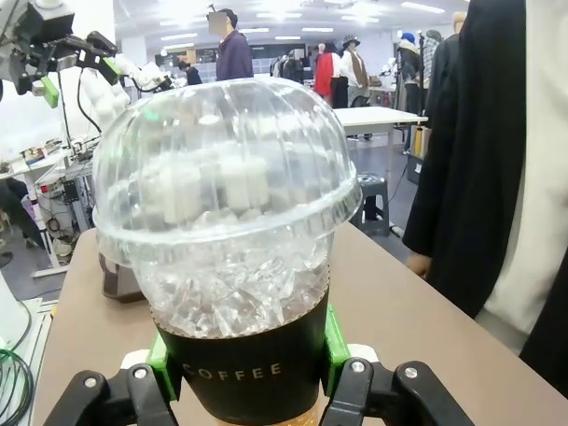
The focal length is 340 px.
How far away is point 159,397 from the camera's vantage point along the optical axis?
82mm

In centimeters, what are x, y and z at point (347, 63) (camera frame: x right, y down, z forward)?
(99.0, -234.6, 488.1)

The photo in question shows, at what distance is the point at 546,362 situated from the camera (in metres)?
0.343

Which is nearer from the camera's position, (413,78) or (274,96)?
(274,96)

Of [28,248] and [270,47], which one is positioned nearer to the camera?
[28,248]

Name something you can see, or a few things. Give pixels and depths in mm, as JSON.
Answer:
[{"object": "cup", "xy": [232, 265], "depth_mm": 82}]

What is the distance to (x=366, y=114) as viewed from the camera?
2134 millimetres

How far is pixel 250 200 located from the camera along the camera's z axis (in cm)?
8.0

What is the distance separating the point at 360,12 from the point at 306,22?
3.363ft

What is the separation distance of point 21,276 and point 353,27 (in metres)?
6.109

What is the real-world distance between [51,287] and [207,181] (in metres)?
2.565

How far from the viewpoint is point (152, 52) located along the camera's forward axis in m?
4.969

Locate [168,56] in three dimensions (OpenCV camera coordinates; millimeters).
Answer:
(-1877, -2543, 4874)

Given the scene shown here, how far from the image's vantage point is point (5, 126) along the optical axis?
1.571m

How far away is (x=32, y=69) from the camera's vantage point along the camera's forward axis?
0.297m

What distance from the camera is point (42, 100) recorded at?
184.9 cm

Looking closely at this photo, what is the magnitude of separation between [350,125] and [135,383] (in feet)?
6.385
